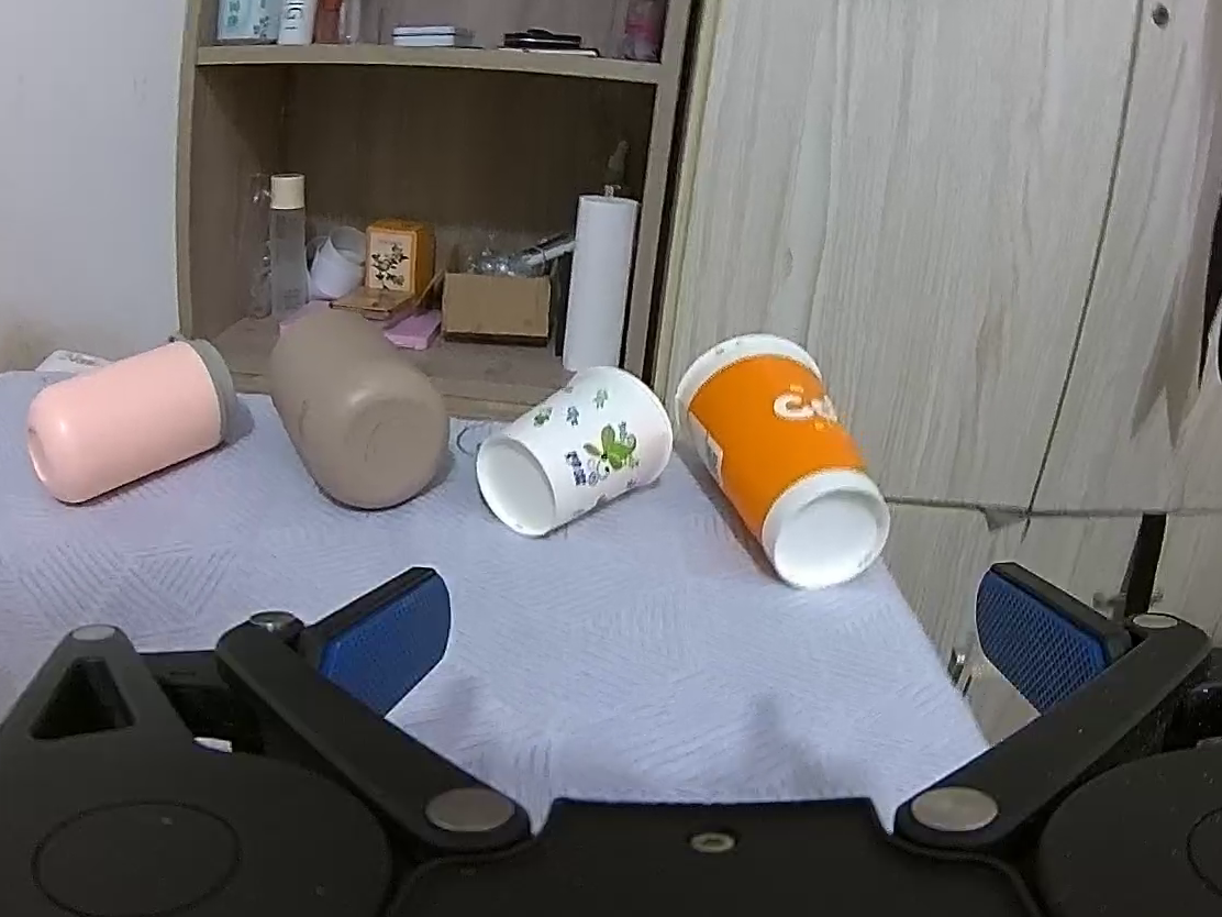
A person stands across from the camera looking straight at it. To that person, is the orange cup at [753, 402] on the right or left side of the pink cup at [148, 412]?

left

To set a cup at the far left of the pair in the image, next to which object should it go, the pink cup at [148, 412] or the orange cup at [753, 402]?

the pink cup

